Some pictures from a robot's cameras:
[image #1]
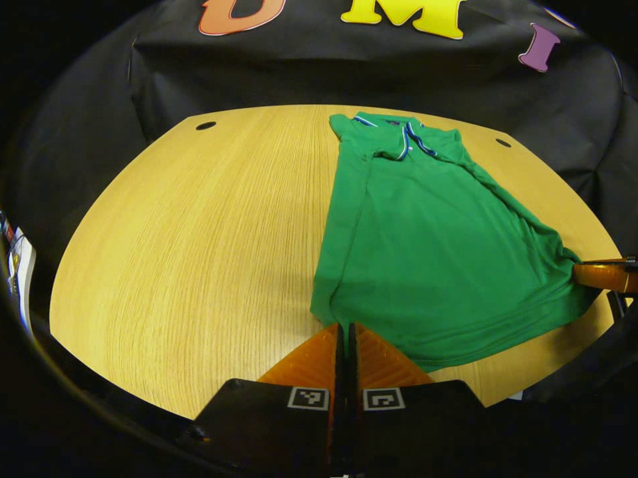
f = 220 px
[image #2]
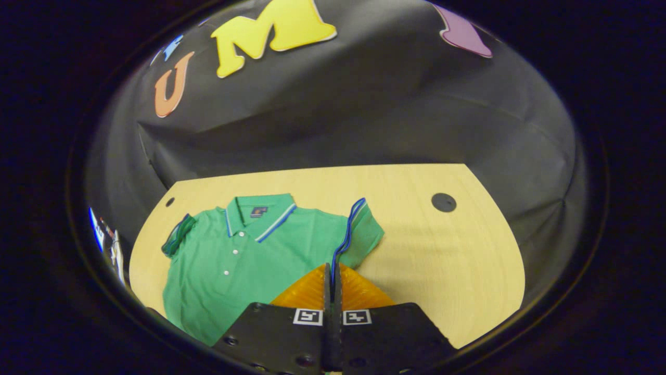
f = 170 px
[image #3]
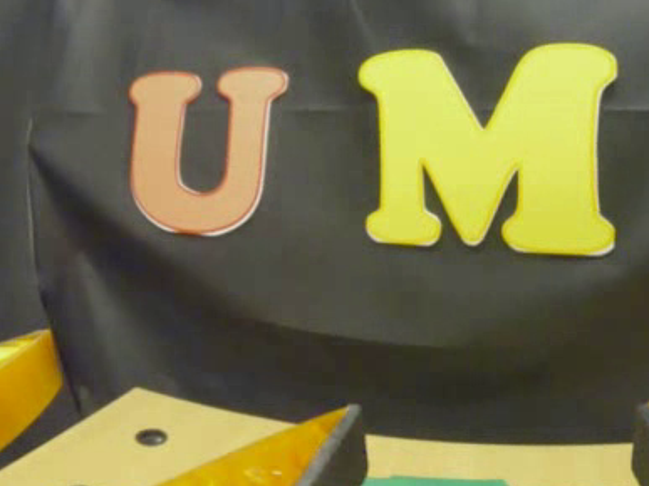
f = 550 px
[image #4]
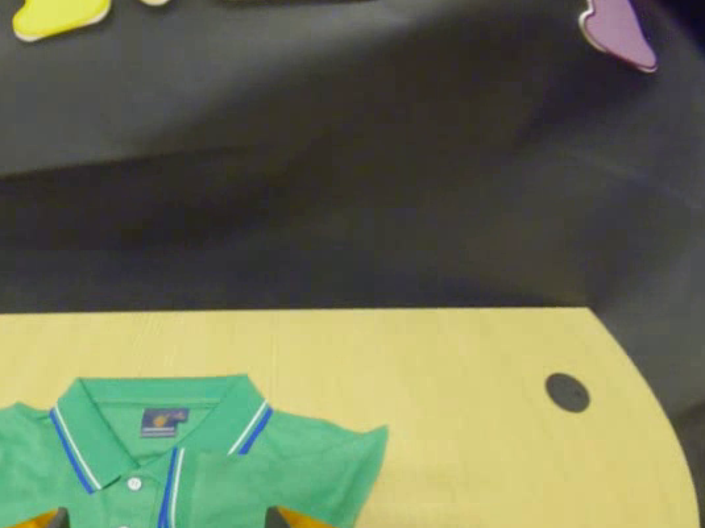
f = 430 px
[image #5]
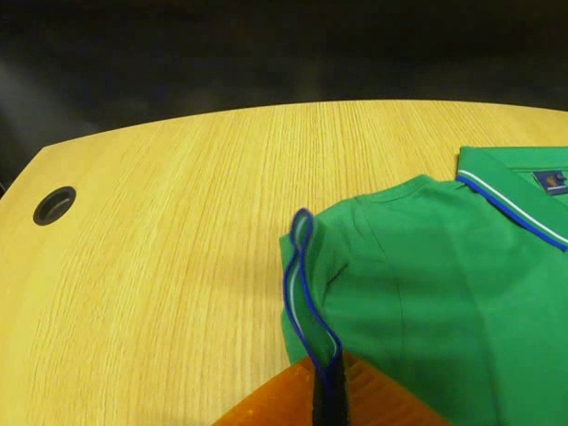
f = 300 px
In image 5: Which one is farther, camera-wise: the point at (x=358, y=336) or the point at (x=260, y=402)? The point at (x=358, y=336).
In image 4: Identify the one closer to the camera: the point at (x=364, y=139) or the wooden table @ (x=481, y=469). The wooden table @ (x=481, y=469).
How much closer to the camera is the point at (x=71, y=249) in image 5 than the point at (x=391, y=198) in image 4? 0.223 m.
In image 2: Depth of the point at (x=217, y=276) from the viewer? Approx. 0.192 m.
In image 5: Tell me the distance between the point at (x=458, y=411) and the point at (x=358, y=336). Approx. 0.073 m.
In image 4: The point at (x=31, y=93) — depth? Approx. 0.295 m.
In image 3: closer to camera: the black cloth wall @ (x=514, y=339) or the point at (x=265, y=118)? The black cloth wall @ (x=514, y=339).
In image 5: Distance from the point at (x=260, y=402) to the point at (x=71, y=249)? Approx. 0.193 m.
